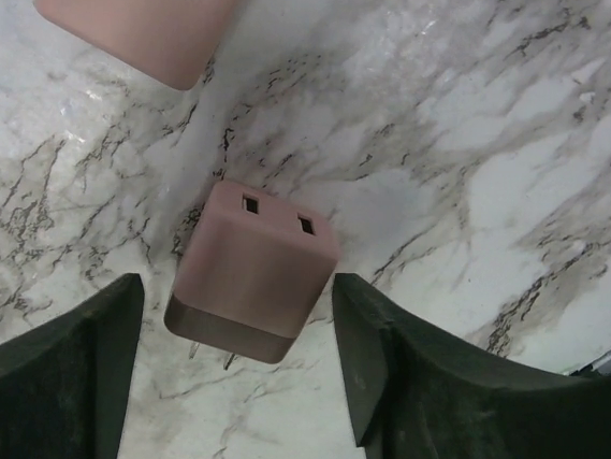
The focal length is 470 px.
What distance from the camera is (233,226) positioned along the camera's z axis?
124mm

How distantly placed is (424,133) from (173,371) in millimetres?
127

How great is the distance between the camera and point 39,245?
0.15 m

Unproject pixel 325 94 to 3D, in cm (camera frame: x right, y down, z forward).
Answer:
(0.6, -3.9, 13.6)

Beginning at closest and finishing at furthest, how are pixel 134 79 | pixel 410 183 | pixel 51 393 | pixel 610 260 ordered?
pixel 51 393 < pixel 134 79 < pixel 410 183 < pixel 610 260

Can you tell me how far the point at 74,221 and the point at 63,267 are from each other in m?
0.02

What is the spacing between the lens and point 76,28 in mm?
99

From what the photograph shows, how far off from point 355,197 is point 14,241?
11.5cm

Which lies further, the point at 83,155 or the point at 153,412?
the point at 153,412

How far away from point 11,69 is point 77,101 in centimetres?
2.0

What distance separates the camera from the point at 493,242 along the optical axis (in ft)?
0.54

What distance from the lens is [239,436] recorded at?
0.20 m

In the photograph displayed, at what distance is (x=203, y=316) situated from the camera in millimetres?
135

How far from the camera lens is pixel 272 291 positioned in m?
0.13

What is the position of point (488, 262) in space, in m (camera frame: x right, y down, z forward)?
(0.063, 0.012, 0.169)

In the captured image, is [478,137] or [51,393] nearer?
[51,393]

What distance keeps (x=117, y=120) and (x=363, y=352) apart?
0.10m

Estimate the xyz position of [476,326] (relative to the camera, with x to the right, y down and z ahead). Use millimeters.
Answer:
(64, 36, 182)

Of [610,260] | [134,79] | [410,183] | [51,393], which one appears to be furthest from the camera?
[610,260]

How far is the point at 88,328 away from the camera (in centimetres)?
9.6

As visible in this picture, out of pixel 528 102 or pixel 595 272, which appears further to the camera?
pixel 595 272

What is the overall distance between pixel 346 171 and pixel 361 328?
5.4 cm

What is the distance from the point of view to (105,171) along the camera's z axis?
0.459ft
